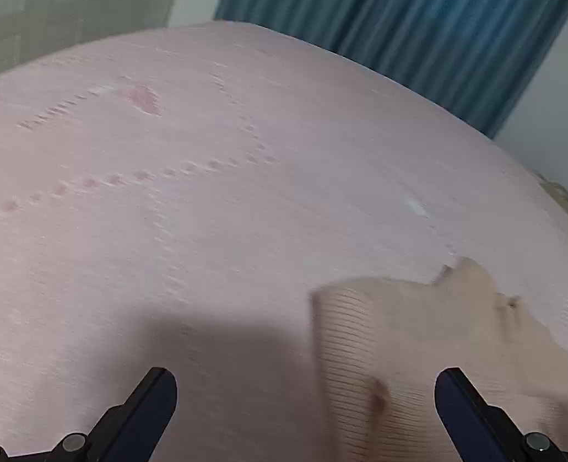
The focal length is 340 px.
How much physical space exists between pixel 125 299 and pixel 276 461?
0.124 m

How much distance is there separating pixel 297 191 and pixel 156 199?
0.455ft

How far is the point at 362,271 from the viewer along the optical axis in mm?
276

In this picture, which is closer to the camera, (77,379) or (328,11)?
(77,379)

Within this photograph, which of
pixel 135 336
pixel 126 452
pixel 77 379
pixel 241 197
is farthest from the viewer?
pixel 241 197

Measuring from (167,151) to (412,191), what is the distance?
321mm

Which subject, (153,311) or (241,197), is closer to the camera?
(153,311)

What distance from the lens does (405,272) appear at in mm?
297

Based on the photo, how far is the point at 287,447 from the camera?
14.7 cm

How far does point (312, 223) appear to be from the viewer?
0.304m

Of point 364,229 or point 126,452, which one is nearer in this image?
point 126,452

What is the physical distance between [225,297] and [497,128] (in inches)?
86.59

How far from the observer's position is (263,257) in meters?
0.250

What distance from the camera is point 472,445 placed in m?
0.068

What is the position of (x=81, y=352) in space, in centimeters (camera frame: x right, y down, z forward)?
(-10.8, 6.0, 14.9)

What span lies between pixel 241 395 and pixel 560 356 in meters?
0.362

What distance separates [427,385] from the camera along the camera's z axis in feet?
0.617

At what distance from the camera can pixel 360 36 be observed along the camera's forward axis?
5.619 ft

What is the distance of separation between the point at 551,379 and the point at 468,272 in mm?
151

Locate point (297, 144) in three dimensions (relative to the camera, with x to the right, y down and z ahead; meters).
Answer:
(0.016, -0.111, 0.425)

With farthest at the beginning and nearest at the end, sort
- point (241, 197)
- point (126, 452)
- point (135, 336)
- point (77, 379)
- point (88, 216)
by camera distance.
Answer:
1. point (241, 197)
2. point (88, 216)
3. point (135, 336)
4. point (77, 379)
5. point (126, 452)

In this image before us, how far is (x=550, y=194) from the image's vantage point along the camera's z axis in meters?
1.142

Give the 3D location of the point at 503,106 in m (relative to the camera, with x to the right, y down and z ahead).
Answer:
(1.321, -0.826, 1.692)
